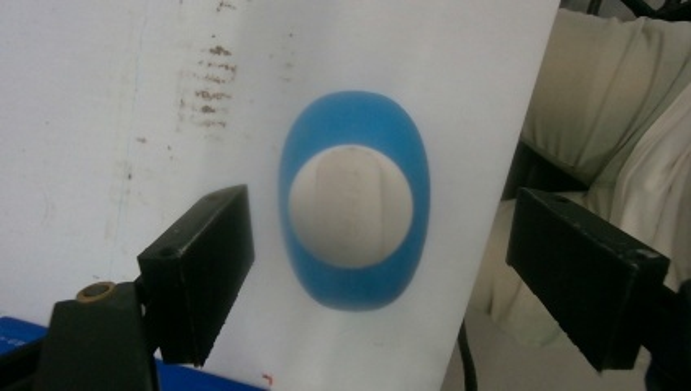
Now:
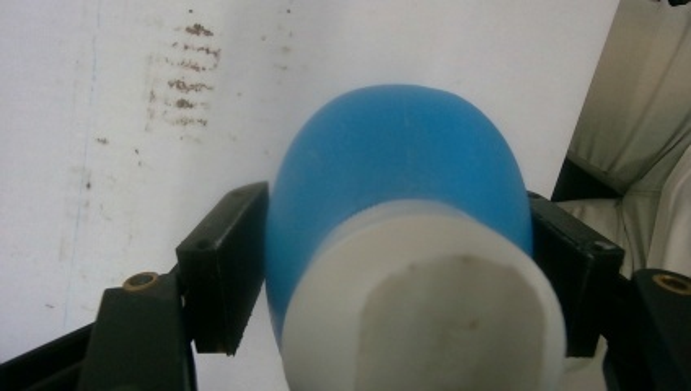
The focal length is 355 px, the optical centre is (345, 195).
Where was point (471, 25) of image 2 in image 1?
[436, 44]
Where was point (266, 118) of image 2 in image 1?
[273, 120]
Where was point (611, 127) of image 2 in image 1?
[573, 127]
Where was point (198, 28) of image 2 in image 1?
[219, 49]
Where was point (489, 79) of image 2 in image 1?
[452, 86]
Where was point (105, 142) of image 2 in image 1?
[143, 141]
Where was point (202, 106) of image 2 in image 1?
[222, 111]
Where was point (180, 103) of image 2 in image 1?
[204, 109]
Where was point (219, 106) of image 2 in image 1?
[235, 111]
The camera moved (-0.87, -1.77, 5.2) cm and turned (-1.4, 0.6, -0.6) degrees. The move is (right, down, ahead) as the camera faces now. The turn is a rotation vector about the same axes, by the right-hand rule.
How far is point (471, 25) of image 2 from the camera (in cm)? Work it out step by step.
In image 1: (436, 44)
Lens distortion: small
Corrected for the turn = (436, 44) rotated by (1.4, -0.6, 0.6) degrees = (435, 35)
Shift in x = 435 − 471 = -36 px
Pixels from centre = 435 − 345 = 90 px
Depth = (focal length × move right − pixels from centre × move ahead) / shift = (355 × (-0.87) − 90 × 5.2) / (-36) = (-308.85 − 468) / (-36) = -776.85 / (-36) = 21.6 cm
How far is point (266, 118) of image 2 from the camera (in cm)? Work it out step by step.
In image 1: (273, 120)
Lens distortion: small
Corrected for the turn = (273, 120) rotated by (1.4, -0.6, 0.6) degrees = (270, 110)
Shift in y = 110 − 118 = -8 px, too small to triangulate
Depth ≈ 22.1 cm
